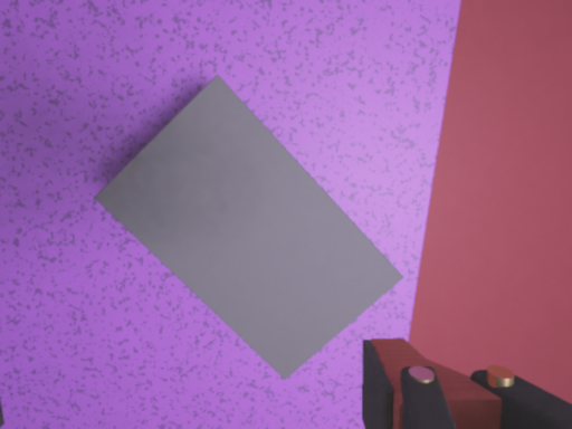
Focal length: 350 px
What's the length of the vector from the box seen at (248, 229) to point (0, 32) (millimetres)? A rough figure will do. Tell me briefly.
Just about 340 mm.

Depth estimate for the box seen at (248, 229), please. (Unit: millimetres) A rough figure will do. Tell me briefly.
Roughly 317 mm.

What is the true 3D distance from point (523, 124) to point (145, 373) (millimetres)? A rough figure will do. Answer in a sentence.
The distance is about 1380 mm.

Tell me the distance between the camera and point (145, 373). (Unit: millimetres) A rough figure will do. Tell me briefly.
Roughly 437 mm.

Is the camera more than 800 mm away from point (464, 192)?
Yep.

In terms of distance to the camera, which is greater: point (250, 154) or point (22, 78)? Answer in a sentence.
Point (22, 78) is deeper.

